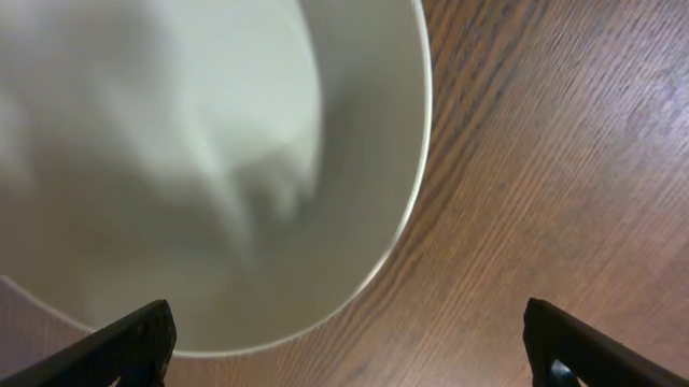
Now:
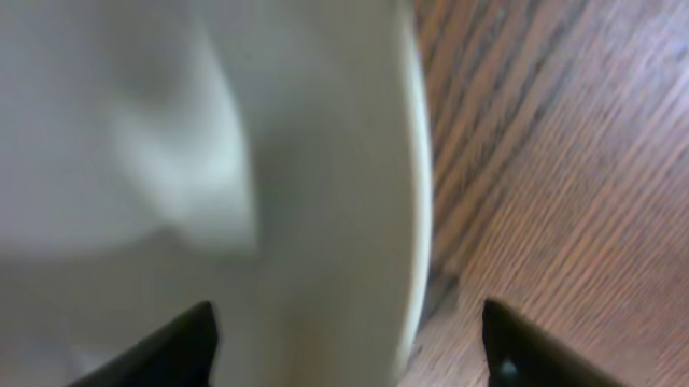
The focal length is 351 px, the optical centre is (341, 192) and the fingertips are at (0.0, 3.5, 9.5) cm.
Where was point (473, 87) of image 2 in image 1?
[460, 77]
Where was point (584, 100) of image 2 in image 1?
[524, 86]
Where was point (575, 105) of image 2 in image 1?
[519, 89]
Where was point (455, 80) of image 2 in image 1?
[450, 72]
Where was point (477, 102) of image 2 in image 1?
[462, 86]
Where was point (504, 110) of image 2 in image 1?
[477, 91]
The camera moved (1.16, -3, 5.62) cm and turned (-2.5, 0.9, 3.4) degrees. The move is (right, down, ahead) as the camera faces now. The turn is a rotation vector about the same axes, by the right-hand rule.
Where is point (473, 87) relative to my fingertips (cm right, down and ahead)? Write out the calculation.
Match in image 1: (460, 77)
Lens distortion: small
With the camera's turn undone = (460, 77) rotated by (2.5, -0.9, -3.4) degrees = (448, 54)
Disparity in y = 54 - 87 = -33 px
Pixels from centre = 54 - 192 = -138 px
Depth = (focal length * move down - pixels from centre * move ahead) / disparity = (351 * (-3) - (-138) * 5.62) / (-33) = (-1053 - (-775.56)) / (-33) = -277.44 / (-33) = 8.4 cm
Right of the camera = (x - centre x) * depth / focal length = (473 - 341) * 8.4 / 351 = 3.2 cm
Down from the camera = (y - centre y) * depth / focal length = (87 - 192) * 8.4 / 351 = -2.5 cm
Offset = (right, down, depth) - fingertips = (3.2, -2.5, 8.4) - (0.0, 3.5, 9.5) = (3.2, -6.0, -1.1) cm
Between the fingers? no
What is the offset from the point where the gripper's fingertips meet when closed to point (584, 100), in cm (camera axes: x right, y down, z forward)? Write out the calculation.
Match in image 1: (524, 86)
Lens distortion: small
With the camera's turn undone = (524, 86) rotated by (2.5, -0.9, -3.4) degrees = (513, 59)
Disparity in x = 513 - 584 = -71 px
Pixels from centre = 513 - 341 = 172 px
Depth = (focal length * move right - pixels from centre * move ahead) / disparity = (351 * 1.16 - 172 * 5.62) / (-71) = (407.16 - 966.64) / (-71) = -559.48 / (-71) = 7.9 cm
Right of the camera = (x - centre x) * depth / focal length = (584 - 341) * 7.9 / 351 = 5.5 cm
Down from the camera = (y - centre y) * depth / focal length = (100 - 192) * 7.9 / 351 = -2.1 cm
Offset = (right, down, depth) - fingertips = (5.5, -2.1, 7.9) - (0.0, 3.5, 9.5) = (5.5, -5.6, -1.6) cm
Between the fingers? no
